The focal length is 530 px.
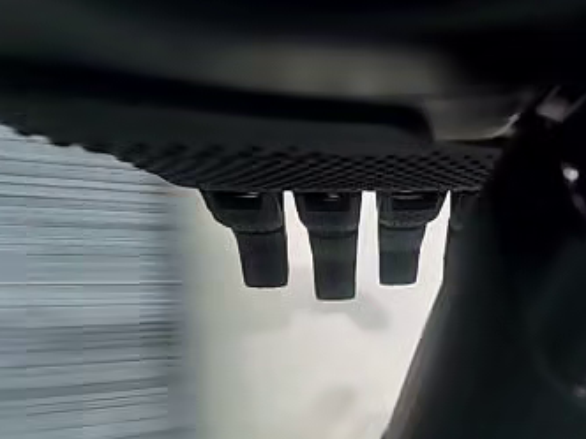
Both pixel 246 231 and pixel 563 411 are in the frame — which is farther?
pixel 246 231

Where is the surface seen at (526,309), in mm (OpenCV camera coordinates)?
(28, 11, 60)

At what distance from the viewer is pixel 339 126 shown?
0.069 metres

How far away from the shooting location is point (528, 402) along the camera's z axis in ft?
0.201

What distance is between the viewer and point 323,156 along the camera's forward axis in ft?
0.262

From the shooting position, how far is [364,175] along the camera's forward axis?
87 mm

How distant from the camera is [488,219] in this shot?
0.220 feet

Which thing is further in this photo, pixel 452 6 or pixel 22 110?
pixel 22 110

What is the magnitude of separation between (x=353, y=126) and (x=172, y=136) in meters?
0.024

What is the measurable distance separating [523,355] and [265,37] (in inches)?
1.86

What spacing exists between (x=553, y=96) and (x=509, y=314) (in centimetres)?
2.8

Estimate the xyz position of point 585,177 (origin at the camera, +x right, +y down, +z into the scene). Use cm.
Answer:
(3.5, -0.5, 6.0)

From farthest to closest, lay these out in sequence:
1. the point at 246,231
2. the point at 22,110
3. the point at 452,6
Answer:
the point at 246,231 > the point at 22,110 > the point at 452,6

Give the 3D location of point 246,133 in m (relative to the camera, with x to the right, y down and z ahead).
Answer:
(-0.006, -0.011, 0.073)

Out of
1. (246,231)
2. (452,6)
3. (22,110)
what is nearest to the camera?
(452,6)

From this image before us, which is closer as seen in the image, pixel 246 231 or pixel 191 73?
pixel 191 73

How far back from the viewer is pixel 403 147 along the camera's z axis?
2.98 inches

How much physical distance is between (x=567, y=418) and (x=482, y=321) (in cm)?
1.5

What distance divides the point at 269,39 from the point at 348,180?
3.6 cm

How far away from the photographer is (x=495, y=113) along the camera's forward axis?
0.065 m

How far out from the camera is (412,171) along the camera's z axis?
8.3cm

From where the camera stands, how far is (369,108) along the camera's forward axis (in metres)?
0.065
